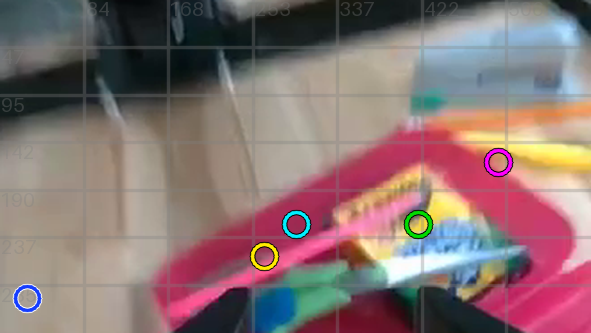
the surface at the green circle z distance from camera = 34.4 cm
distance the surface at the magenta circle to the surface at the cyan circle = 16.0 cm
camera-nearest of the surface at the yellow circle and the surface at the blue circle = the surface at the yellow circle
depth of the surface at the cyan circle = 36.0 cm
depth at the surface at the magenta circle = 41.7 cm
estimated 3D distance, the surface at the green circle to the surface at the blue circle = 26.3 cm
